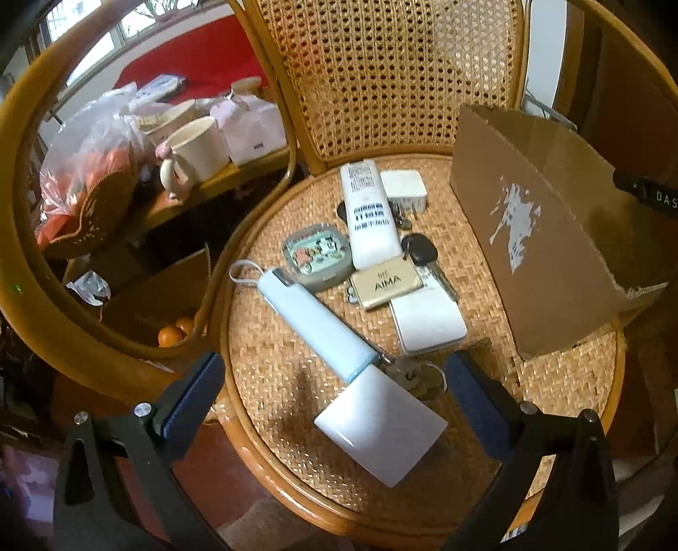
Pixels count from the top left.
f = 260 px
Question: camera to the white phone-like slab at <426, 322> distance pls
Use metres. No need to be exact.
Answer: 0.18 metres

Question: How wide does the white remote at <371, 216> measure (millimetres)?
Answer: 41 millimetres

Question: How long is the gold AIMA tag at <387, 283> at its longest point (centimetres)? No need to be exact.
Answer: 5 centimetres

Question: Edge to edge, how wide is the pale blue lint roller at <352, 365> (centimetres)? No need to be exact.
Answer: 3 centimetres

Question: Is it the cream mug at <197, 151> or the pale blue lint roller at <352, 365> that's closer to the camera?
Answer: The pale blue lint roller

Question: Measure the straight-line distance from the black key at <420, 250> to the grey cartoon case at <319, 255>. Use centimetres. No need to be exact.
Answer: 8 centimetres

